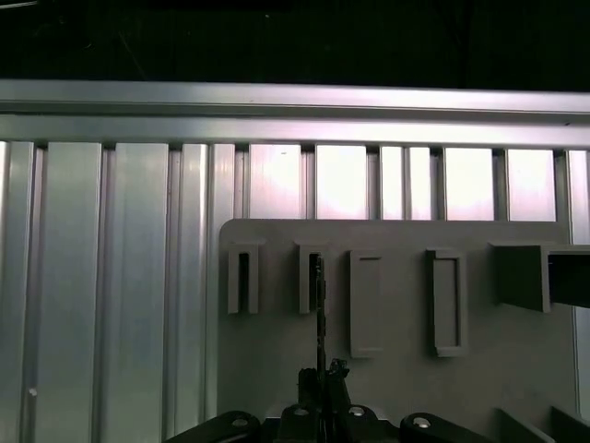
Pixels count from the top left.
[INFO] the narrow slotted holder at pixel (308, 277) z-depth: 0.191 meters
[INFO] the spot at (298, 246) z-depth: 0.207 meters
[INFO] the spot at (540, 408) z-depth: 0.210 meters
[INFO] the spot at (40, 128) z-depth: 0.212 meters
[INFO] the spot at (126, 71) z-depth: 1.020 meters
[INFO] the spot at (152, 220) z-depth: 0.211 meters
